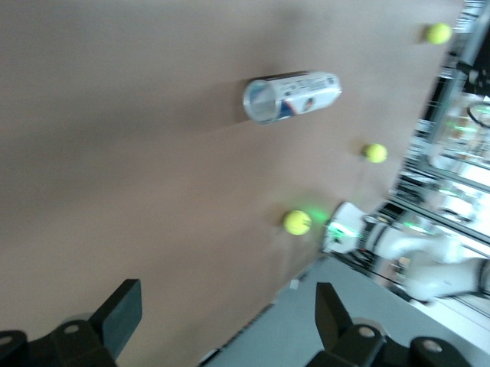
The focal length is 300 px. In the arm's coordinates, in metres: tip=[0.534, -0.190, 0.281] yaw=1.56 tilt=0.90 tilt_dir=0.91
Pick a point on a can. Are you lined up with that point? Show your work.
Can: at (272, 99)
Where the gripper would land, going straight down: (58, 146)
Error right in the image ≈ 0.314 m
Error up in the image ≈ -0.010 m (measured in the arm's xy plane; from this camera angle, the point appears above the landing spot)
Image right, in the arm's axes = (cos(yaw), sin(yaw)) = (cos(1.56), sin(1.56)) = (0.011, 1.000)
Image up, in the arm's axes = (-sin(yaw), cos(yaw)) = (-1.000, 0.011)
Move = error right × image right + error up × image up = 0.314 × (0.011, 1.000) + (-0.010) × (-1.000, 0.011) = (0.013, 0.314) m
Goal = tip + move = (0.534, -0.190) + (0.013, 0.314) = (0.547, 0.124) m
Length of the move = √(0.013² + 0.314²) = 0.314 m
Lined up (within 0.02 m)? 0.314 ≥ 0.02, so no
